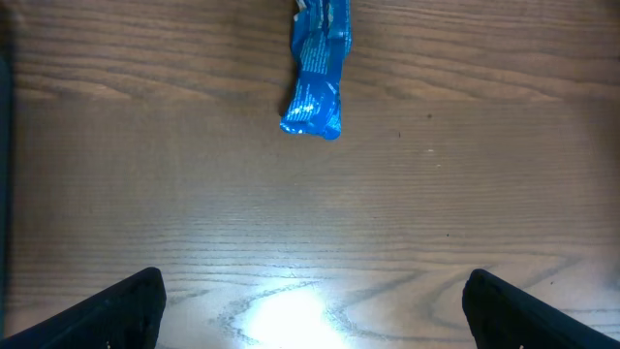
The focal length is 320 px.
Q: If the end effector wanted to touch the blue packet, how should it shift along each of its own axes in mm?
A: 8 mm right, 55 mm up, 229 mm forward
